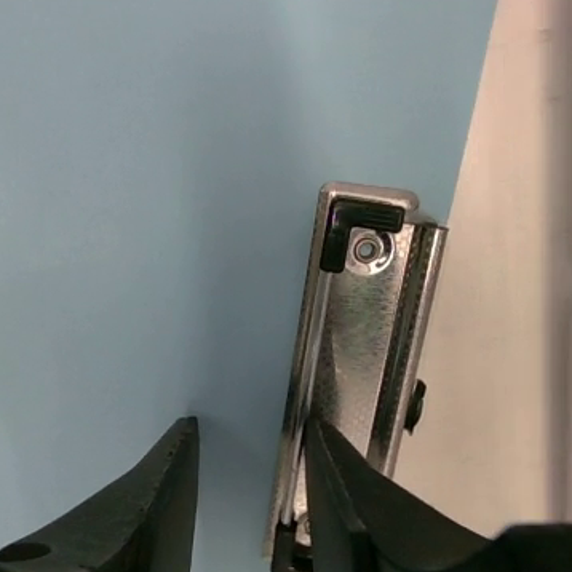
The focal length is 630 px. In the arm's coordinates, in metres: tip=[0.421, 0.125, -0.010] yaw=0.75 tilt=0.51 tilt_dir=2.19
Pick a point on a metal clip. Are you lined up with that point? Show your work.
Metal clip: pixel (369, 336)
Where the gripper would land: (246, 424)
Error right in the picture ≈ 0.025 m
Error up in the picture ≈ 0.027 m
Picture right, in the arm's axes = (cos(yaw), sin(yaw)) = (cos(0.75), sin(0.75)) = (0.732, 0.682)
Picture up, in the arm's axes = (-sin(yaw), cos(yaw)) = (-0.682, 0.732)
Move = error right × picture right + error up × picture up = 0.025 × (0.732, 0.682) + 0.027 × (-0.682, 0.732) = (0.000, 0.037) m
Goal = tip + move = (0.421, 0.125) + (0.000, 0.037) = (0.421, 0.162) m
Distance to move = √(0.000² + 0.037²) = 0.037 m
Lined up (within 0.02 m)? 0.037 ≥ 0.02, so no
